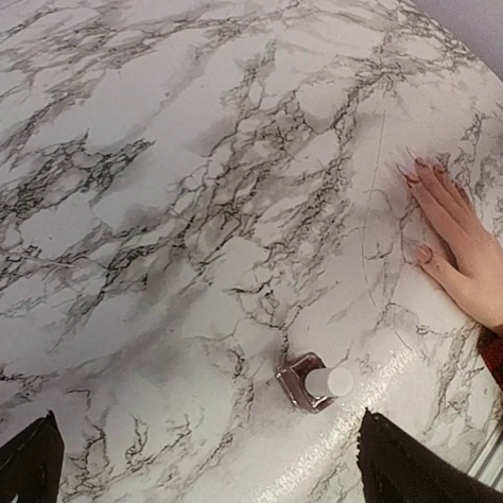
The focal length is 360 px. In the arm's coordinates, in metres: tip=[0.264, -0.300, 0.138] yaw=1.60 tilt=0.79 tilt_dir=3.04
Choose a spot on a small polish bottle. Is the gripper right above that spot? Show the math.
Small polish bottle: pixel (311, 385)
Spot straight below the gripper: (185, 410)
Gap right in the image ~ 0.067 m
Gap up in the image ~ 0.013 m
Image right, in the arm's axes = (cos(yaw), sin(yaw)) = (cos(1.60), sin(1.60)) = (-0.029, 1.000)
Image up, in the arm's axes = (-sin(yaw), cos(yaw)) = (-1.000, -0.029)
Move = gap right * image right + gap up * image up = 0.067 * (-0.029, 1.000) + 0.013 * (-1.000, -0.029) = (-0.015, 0.067) m
Goal = tip + move = (0.264, -0.300) + (-0.015, 0.067) = (0.249, -0.233) m
Length of the move = sqrt((-0.015)**2 + 0.067**2) = 0.069 m
Lined up (within 0.02 m)? 0.069 >= 0.02, so no
